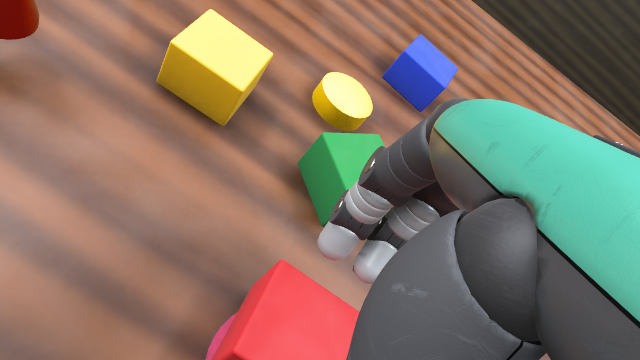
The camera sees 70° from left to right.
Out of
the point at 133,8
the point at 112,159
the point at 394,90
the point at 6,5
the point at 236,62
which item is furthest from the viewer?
the point at 394,90

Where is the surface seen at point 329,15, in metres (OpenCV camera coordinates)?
(0.010, -0.178, 0.491)

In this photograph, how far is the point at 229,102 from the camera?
309mm

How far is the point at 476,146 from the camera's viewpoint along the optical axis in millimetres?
118

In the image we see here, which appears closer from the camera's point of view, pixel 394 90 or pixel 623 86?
pixel 394 90

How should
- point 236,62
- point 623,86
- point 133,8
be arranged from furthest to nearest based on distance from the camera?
point 623,86, point 133,8, point 236,62

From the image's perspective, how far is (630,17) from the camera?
171.1cm

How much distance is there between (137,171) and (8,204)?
0.068 meters

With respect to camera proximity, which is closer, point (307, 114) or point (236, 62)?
point (236, 62)

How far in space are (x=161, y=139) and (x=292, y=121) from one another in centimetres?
11.1

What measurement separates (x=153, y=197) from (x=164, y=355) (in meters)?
0.091

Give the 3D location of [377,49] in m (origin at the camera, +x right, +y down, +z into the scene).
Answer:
(0.064, -0.145, 0.504)

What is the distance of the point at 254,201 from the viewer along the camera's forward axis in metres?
0.306

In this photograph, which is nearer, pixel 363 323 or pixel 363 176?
pixel 363 323

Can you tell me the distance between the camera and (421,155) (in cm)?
16.7

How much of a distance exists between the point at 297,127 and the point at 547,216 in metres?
0.293

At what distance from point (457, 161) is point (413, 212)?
103 millimetres

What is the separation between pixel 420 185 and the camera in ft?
0.607

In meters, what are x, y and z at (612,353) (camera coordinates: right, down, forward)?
(0.043, 0.026, 0.067)

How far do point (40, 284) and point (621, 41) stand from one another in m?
2.121

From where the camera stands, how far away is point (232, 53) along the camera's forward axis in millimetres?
314

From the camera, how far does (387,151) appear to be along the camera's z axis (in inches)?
7.53

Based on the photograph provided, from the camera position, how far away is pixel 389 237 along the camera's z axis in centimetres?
23.5
